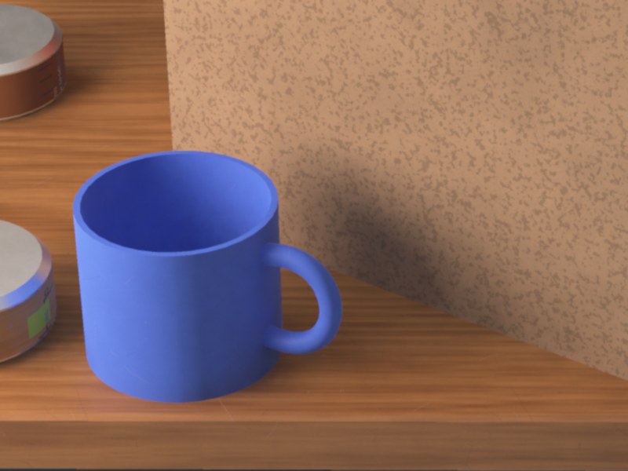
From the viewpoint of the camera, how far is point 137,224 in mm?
1019

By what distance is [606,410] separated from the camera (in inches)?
37.83

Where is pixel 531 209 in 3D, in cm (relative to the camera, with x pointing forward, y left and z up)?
(96.9, -9.5, 1.1)

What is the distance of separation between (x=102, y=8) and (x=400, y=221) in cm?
35.9

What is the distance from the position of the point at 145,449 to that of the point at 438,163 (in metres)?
0.182

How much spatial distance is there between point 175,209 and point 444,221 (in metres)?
0.125

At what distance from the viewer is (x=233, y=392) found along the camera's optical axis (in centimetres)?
97.7

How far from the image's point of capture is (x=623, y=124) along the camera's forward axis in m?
0.917

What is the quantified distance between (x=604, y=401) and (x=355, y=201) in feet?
0.504

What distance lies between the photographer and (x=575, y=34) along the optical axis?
35.88 inches

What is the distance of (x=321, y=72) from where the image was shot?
100.7 centimetres

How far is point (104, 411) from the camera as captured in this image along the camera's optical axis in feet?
3.175

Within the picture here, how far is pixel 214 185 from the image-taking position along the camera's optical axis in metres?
1.011

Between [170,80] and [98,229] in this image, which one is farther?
[170,80]

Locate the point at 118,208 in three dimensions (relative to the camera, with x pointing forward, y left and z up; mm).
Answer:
(1008, 89, 12)

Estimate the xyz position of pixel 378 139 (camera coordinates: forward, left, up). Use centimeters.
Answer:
(100.5, -2.9, 4.4)

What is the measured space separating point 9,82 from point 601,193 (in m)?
0.377

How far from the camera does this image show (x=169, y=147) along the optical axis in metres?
1.167

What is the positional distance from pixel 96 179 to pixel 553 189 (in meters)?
0.204
